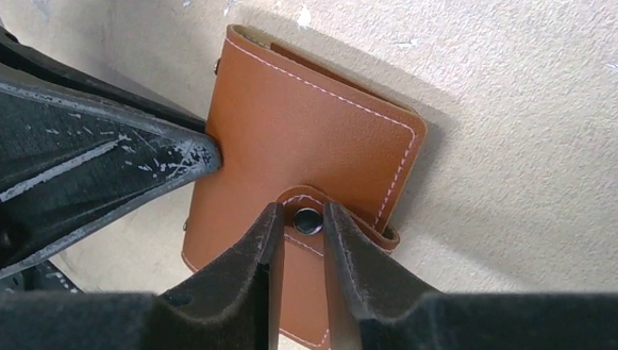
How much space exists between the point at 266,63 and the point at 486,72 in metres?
0.067

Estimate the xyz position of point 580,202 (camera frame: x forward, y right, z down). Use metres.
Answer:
(0.129, 0.076, 0.008)

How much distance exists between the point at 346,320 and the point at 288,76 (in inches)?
3.48

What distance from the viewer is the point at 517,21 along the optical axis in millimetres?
121

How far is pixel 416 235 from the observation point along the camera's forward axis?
15.9 centimetres

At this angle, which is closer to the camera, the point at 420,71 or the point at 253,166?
the point at 420,71

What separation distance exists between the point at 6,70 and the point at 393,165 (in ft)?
0.388

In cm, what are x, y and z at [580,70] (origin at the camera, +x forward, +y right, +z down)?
(11.7, 7.0, -2.7)

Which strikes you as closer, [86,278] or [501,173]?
[501,173]

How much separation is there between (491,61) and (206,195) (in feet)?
0.363

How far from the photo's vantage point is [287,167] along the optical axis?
0.517ft

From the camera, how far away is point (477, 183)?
14.2cm

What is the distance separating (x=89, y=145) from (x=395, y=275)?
11.2cm

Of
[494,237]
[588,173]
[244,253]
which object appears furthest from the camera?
[494,237]

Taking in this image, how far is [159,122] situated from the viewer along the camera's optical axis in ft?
0.510

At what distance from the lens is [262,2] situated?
0.159 metres

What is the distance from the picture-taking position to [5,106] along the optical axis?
139 mm

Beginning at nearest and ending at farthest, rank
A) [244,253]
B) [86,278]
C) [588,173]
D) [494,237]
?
[244,253]
[588,173]
[494,237]
[86,278]

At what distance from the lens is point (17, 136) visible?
5.63 inches

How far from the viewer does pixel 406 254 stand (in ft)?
0.539

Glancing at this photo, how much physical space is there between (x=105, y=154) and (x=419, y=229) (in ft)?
0.356

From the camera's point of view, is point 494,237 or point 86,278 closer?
point 494,237

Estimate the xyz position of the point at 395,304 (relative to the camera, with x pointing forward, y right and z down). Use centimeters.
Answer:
(7.3, 1.3, 2.0)
